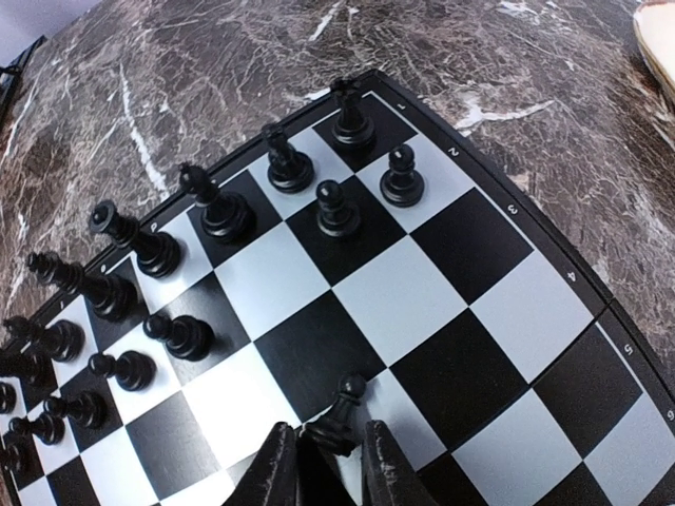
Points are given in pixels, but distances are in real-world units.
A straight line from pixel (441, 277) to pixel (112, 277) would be 4.9 in long.
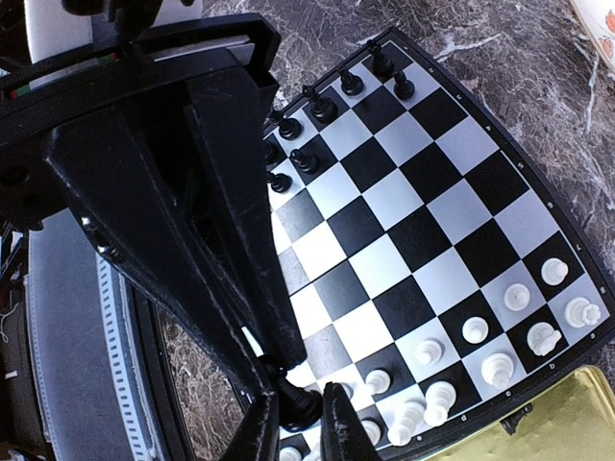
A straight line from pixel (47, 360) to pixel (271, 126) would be 23.9 in long.
